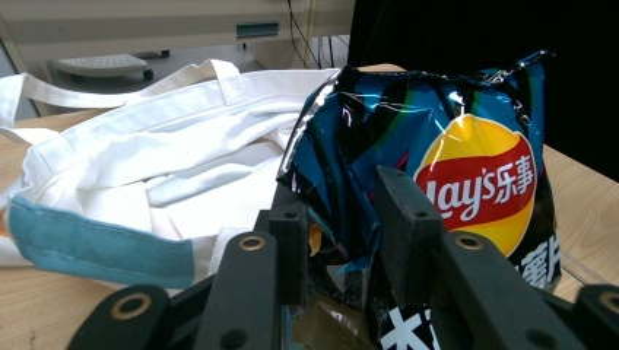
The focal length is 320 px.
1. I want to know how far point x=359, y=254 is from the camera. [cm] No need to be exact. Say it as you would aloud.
Eleven centimetres
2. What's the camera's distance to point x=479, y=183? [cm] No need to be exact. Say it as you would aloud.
Twelve centimetres
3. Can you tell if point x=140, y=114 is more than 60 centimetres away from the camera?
No
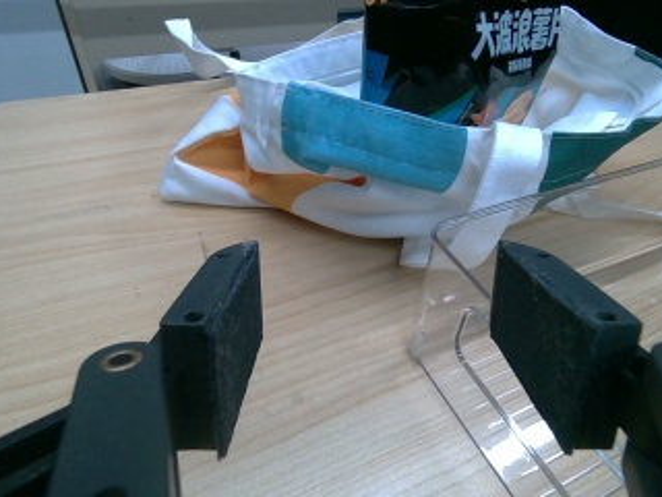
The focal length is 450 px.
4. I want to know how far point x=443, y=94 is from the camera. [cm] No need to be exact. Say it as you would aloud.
Twenty-four centimetres
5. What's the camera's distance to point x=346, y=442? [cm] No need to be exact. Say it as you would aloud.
Twenty centimetres
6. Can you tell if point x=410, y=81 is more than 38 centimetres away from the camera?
No
